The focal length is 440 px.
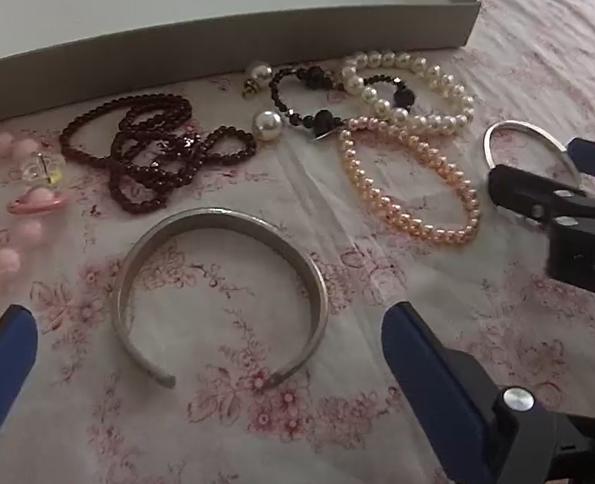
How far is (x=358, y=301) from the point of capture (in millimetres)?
151

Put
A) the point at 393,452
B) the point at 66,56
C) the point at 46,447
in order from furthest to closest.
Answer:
the point at 66,56 > the point at 393,452 > the point at 46,447

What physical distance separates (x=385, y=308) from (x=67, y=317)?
107 millimetres

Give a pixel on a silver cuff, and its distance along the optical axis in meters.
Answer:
[221, 289], 0.143 meters

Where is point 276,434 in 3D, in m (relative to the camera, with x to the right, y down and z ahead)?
(-0.004, 0.058, 0.123)

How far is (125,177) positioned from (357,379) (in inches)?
4.44

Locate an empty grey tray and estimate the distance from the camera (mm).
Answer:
(185, 50), 174 mm

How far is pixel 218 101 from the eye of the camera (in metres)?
0.190

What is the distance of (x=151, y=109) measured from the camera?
0.588 feet

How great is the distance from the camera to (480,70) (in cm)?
24.9

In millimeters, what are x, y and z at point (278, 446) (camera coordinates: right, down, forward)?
(-3, 61, 122)

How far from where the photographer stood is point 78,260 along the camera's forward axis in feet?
0.449

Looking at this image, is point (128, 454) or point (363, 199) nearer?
point (128, 454)

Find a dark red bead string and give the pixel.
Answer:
(156,154)

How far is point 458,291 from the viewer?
0.161 m

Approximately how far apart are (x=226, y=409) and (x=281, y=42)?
6.34 inches

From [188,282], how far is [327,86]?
12.2cm

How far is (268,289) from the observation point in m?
0.147

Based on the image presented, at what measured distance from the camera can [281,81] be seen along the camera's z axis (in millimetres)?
204

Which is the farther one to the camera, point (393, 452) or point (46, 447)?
point (393, 452)
